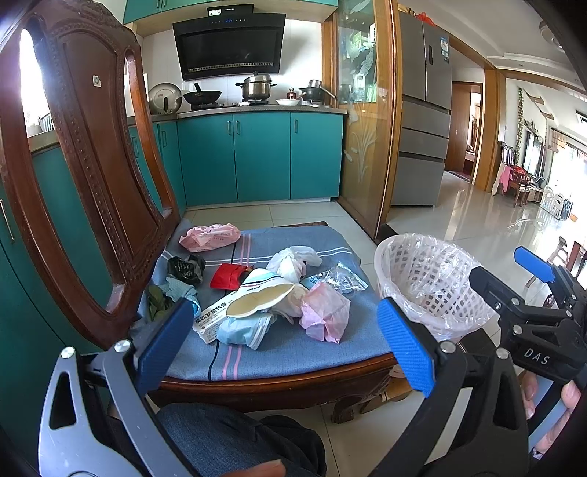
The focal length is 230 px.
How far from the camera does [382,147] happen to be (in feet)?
3.81

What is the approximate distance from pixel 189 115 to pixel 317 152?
1.01 metres

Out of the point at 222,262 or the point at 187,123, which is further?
the point at 187,123

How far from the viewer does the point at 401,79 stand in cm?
89.8

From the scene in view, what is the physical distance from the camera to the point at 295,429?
36.1 cm

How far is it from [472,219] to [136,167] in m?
2.68

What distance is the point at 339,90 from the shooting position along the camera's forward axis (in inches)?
62.70

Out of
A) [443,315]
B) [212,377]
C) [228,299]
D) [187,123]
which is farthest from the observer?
[187,123]

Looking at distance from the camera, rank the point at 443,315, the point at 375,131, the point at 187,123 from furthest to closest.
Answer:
the point at 187,123, the point at 375,131, the point at 443,315

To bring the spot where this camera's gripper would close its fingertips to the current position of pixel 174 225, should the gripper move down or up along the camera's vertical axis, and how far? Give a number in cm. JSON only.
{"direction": "up", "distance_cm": 6.1}

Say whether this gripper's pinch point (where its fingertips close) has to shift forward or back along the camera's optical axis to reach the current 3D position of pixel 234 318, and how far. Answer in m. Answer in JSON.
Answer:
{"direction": "forward", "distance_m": 0.152}

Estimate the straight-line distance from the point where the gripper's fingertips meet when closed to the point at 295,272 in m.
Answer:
0.24

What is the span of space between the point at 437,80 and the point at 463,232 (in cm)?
135.7

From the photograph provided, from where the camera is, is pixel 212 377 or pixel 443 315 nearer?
pixel 212 377

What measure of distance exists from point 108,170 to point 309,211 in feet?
5.10

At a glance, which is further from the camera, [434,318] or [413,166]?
[413,166]

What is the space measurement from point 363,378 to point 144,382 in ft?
1.04

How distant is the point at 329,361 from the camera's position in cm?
26.3

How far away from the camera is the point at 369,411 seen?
489 millimetres

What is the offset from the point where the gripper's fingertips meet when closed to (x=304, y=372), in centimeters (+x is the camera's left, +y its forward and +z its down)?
(-2.7, 12.6, 14.5)

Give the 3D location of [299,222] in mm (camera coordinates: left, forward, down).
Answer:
(-112, 1579, -98)

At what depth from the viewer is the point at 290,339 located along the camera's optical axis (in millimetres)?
301

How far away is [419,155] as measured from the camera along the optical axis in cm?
159.4

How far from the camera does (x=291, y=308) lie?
29.6 cm

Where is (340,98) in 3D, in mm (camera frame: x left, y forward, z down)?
(-477, 1610, -1173)

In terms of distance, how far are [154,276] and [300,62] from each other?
7.183 feet

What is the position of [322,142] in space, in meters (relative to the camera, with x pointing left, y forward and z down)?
(-0.296, 1.620, -0.726)
